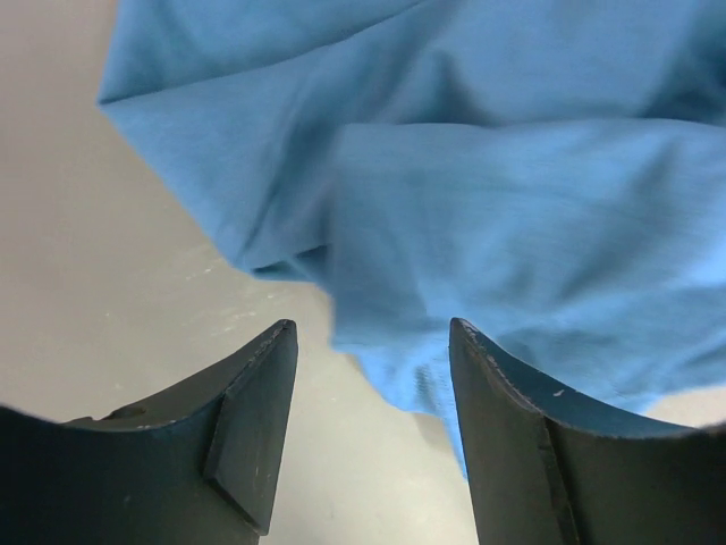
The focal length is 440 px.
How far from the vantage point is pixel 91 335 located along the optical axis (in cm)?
20.5

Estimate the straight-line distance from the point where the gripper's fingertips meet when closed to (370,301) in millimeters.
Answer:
13

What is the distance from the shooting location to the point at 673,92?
138 millimetres

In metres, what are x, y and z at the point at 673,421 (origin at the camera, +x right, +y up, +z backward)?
(0.190, -0.092, -0.273)

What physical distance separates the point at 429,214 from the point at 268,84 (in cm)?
6.8

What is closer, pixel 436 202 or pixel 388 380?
pixel 436 202

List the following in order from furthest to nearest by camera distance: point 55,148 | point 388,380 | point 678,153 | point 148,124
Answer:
1. point 388,380
2. point 55,148
3. point 148,124
4. point 678,153

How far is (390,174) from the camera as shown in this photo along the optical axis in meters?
0.14

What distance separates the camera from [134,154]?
175 millimetres

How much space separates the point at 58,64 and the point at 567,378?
226mm

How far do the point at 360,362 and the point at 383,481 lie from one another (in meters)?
0.09

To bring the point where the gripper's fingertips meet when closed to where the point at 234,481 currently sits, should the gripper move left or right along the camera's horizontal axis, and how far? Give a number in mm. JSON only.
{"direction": "left", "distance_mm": 27}

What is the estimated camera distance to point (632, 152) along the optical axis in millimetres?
125

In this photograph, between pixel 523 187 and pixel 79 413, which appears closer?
pixel 523 187

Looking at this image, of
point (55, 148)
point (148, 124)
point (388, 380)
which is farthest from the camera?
point (388, 380)

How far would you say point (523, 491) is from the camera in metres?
0.07

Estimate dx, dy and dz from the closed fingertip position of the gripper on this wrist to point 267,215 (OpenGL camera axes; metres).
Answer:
(-0.036, 0.039, -0.002)

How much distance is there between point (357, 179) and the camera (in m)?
0.14

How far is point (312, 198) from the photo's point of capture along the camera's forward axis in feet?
0.48

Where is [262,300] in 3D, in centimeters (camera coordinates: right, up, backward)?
(-5.0, -1.3, -20.8)

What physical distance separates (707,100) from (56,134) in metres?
0.23

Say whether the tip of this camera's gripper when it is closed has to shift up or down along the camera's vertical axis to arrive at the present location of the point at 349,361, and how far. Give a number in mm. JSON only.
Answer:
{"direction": "down", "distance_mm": 26}

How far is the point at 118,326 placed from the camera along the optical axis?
8.04 inches

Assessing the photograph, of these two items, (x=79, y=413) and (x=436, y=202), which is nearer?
(x=436, y=202)

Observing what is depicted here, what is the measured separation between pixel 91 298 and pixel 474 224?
0.17m

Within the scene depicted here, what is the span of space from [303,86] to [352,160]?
1.32 inches

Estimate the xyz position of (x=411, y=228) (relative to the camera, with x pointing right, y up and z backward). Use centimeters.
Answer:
(1.4, 1.4, -14.4)
